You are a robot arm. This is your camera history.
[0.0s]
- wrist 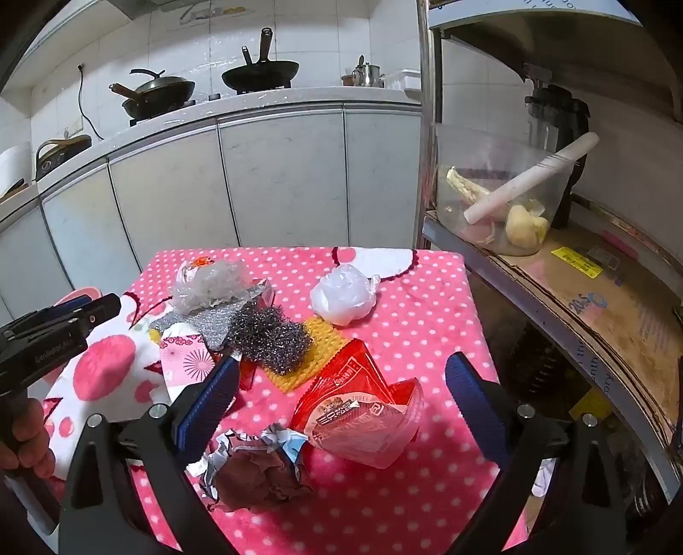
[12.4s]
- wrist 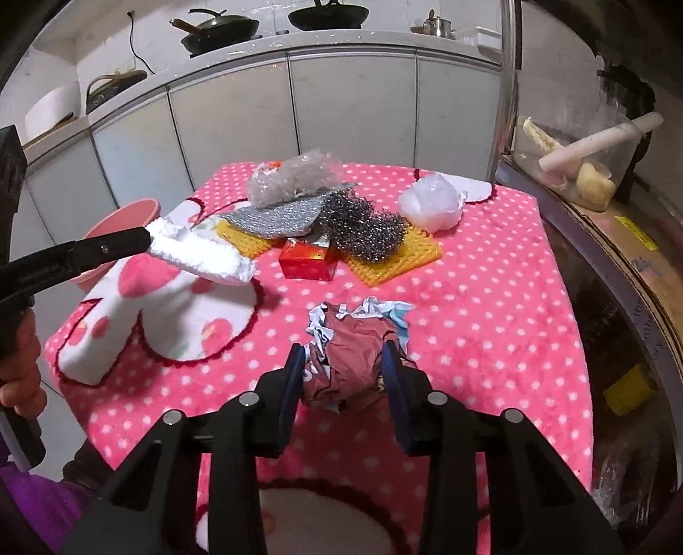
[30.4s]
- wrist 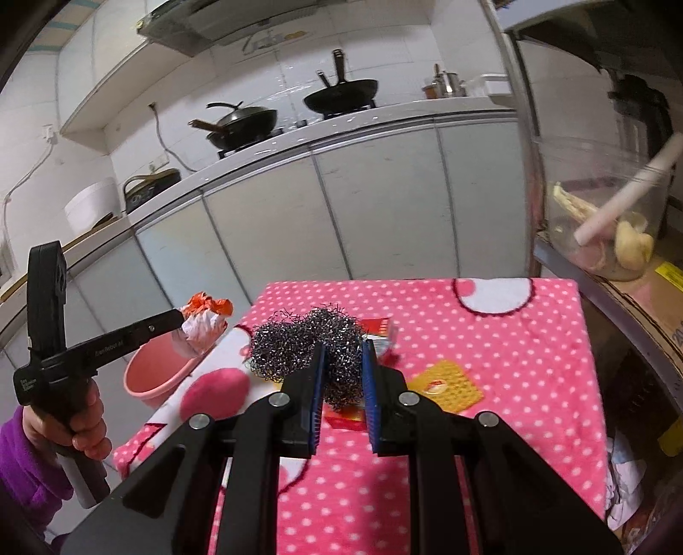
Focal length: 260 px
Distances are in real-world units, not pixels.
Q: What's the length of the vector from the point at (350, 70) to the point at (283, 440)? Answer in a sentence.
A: distance from the point at (350, 70) to the point at (283, 440) is roughly 57.0 in
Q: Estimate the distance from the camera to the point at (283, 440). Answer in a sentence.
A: The camera's distance to the point at (283, 440) comes out to 2.5 in.
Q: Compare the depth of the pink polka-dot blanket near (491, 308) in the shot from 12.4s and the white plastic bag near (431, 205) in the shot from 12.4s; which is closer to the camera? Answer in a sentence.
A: When the pink polka-dot blanket near (491, 308) in the shot from 12.4s and the white plastic bag near (431, 205) in the shot from 12.4s are compared by distance to the camera, the closer is the pink polka-dot blanket.
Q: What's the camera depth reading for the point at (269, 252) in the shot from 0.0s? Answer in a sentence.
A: The point at (269, 252) in the shot from 0.0s has a depth from the camera of 14.9 in.
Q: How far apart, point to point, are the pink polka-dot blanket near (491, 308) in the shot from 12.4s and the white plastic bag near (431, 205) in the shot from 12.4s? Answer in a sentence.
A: The distance separating the pink polka-dot blanket near (491, 308) in the shot from 12.4s and the white plastic bag near (431, 205) in the shot from 12.4s is roughly 4.2 in.
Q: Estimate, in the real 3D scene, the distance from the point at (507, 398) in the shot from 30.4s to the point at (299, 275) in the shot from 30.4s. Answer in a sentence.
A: The point at (507, 398) in the shot from 30.4s and the point at (299, 275) in the shot from 30.4s are 31.6 in apart.
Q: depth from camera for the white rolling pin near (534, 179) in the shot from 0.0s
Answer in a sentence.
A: The z-distance from the camera to the white rolling pin near (534, 179) in the shot from 0.0s is 10.9 in.
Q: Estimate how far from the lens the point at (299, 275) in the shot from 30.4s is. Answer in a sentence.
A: The point at (299, 275) in the shot from 30.4s lies at roughly 36.3 in from the camera.
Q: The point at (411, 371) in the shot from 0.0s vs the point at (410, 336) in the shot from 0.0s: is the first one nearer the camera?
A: yes
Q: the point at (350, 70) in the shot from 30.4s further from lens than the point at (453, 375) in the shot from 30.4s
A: yes
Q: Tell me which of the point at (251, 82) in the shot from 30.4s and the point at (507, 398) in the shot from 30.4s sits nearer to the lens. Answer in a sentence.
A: Of the two, the point at (251, 82) in the shot from 30.4s and the point at (507, 398) in the shot from 30.4s, the one nearest the camera is the point at (507, 398) in the shot from 30.4s.
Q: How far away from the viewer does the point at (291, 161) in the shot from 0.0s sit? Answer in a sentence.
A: From the lens, the point at (291, 161) in the shot from 0.0s is about 29.7 in away.
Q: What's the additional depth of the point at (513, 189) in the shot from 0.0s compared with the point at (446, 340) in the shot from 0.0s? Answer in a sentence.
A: From the camera, the point at (513, 189) in the shot from 0.0s is more distant than the point at (446, 340) in the shot from 0.0s by 2.6 in.
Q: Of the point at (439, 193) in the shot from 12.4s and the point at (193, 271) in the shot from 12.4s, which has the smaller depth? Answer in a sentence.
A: Weighing the point at (439, 193) in the shot from 12.4s against the point at (193, 271) in the shot from 12.4s for camera distance, the nearer is the point at (193, 271) in the shot from 12.4s.
